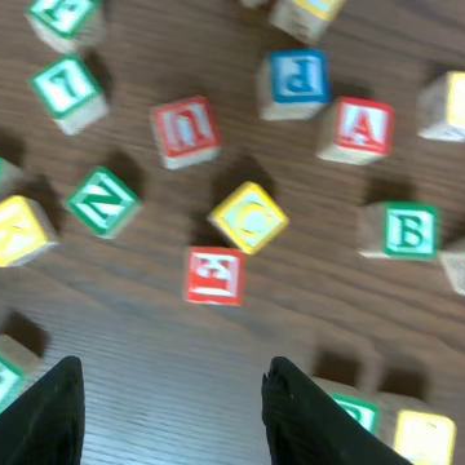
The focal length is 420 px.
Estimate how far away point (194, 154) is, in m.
0.232
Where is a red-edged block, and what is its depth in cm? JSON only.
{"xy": [215, 262], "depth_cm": 22.9}
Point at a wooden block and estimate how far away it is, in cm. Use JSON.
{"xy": [66, 85], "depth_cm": 23.1}
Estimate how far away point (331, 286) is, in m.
0.259
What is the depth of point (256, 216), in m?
0.230
